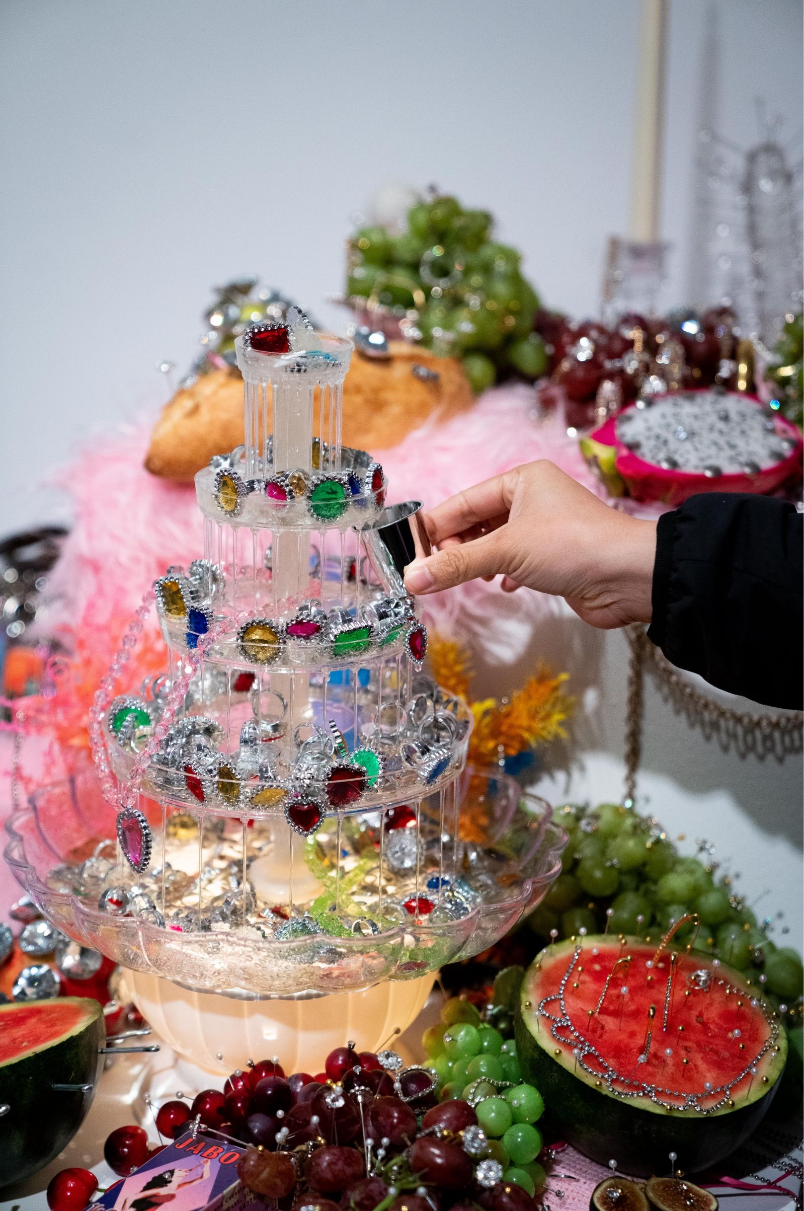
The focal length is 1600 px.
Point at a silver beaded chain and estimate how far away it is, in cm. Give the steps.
Location: (633, 1084)
Edge pixels: (537, 1011), (754, 1074)
Size in pixels = √((754 - 537)² + (1074 - 1011)²) = 226 px
Physical size ≈ 14.4 cm
Distance = focal length · physical size / size in pixels = 1600 · 14.4 / 226 = 101.9 cm
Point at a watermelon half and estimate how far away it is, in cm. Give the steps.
Location: (676, 1069)
Edge pixels: (521, 997), (766, 1106)
Size in pixels = √((766 - 521)² + (1106 - 997)²) = 268 px
Physical size ≈ 17.5 cm
Distance = focal length · physical size / size in pixels = 1600 · 17.5 / 268 = 104.5 cm
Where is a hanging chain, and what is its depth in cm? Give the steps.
Location: (632, 713)
Edge pixels: (630, 806), (637, 626)
Size in pixels = √((637 - 630)² + (806 - 626)²) = 180 px
Physical size ≈ 14.6 cm
Distance = focal length · physical size / size in pixels = 1600 · 14.6 / 180 = 129.8 cm
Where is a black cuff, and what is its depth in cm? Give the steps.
Location: (661, 578)
Edge pixels: (656, 646), (667, 514)
Size in pixels = √((667 - 656)² + (646 - 514)²) = 132 px
Physical size ≈ 8.5 cm
Distance = focal length · physical size / size in pixels = 1600 · 8.5 / 132 = 103.0 cm
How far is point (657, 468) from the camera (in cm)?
126.7
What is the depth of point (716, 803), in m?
1.276
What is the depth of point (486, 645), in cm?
133.5
